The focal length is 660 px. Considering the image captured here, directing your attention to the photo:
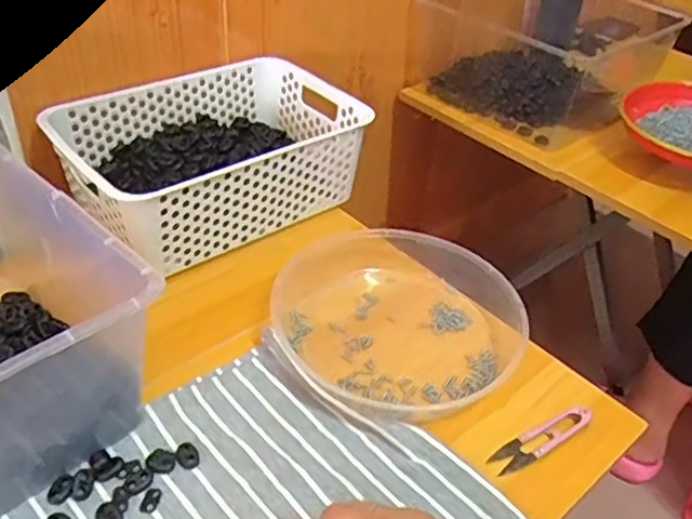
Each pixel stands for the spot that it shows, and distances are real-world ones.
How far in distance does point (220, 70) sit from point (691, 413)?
42.05 inches

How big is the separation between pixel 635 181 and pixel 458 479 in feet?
1.891

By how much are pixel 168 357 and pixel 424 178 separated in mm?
792

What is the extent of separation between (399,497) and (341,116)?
0.452m

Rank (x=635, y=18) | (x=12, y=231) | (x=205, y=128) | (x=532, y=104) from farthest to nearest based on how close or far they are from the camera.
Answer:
(x=635, y=18) → (x=532, y=104) → (x=205, y=128) → (x=12, y=231)

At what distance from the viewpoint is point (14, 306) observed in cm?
60.1

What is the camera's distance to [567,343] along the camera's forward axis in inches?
52.24

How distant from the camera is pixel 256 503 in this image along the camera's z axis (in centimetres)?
47.6

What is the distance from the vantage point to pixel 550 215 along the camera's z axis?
1.223 meters

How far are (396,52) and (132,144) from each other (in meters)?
0.448

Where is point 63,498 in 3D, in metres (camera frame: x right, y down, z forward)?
(-0.200, 0.169, 0.468)

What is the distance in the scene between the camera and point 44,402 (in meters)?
0.524

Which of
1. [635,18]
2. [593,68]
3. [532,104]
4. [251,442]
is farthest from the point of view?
[635,18]

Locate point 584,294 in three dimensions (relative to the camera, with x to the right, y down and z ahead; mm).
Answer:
(454, 67, 1262)

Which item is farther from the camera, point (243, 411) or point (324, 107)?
point (324, 107)

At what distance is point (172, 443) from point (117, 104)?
40.5 centimetres

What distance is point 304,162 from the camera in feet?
2.289

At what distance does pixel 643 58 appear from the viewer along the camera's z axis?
3.503 feet

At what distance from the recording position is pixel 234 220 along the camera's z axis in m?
0.678

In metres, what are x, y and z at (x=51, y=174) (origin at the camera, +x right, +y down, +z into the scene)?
(-0.312, -0.090, 0.701)

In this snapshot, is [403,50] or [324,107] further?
[403,50]

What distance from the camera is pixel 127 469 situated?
48.8cm

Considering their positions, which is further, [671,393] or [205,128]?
[671,393]
